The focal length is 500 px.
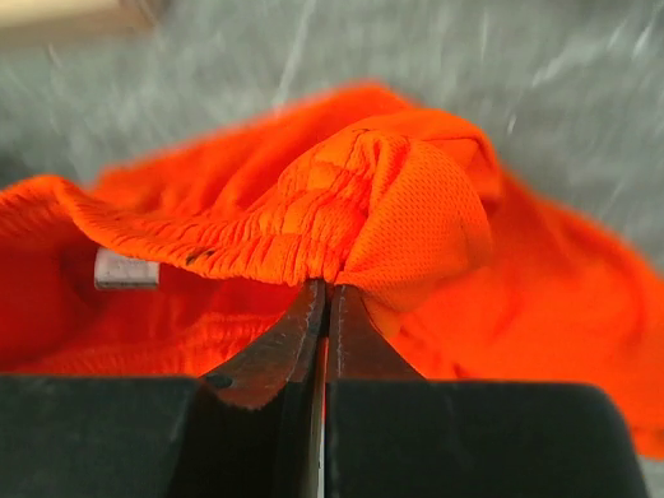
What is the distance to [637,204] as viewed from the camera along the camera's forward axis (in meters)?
0.306

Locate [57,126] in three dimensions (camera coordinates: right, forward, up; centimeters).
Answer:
(-21.9, 40.1, 9.8)

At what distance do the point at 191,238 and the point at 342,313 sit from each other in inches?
3.47

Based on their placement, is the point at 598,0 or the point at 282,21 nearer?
the point at 598,0

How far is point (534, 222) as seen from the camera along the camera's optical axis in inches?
11.78

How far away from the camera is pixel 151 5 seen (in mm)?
358

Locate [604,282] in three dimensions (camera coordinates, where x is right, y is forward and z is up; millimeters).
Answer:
(159, 286, -19)

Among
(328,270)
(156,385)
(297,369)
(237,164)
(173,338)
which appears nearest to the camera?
(156,385)

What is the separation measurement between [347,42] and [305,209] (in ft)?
0.768

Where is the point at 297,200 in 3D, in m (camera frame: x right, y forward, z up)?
(-0.011, 0.164, 0.016)

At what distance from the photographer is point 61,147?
400mm

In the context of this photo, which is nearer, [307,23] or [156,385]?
[156,385]

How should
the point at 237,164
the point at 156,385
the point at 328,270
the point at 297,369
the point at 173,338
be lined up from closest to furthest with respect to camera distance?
the point at 156,385, the point at 297,369, the point at 328,270, the point at 173,338, the point at 237,164

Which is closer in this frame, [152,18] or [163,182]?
[163,182]

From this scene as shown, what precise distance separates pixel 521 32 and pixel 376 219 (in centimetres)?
25.2

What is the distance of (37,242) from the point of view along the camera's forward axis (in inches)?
9.37

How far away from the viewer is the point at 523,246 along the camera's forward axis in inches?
11.73

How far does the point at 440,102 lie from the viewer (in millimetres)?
334

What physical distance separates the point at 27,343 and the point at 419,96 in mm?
274

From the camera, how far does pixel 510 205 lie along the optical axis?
30.3cm

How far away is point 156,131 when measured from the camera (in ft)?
1.252

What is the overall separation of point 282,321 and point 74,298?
0.208 meters

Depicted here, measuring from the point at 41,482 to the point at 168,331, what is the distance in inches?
10.22
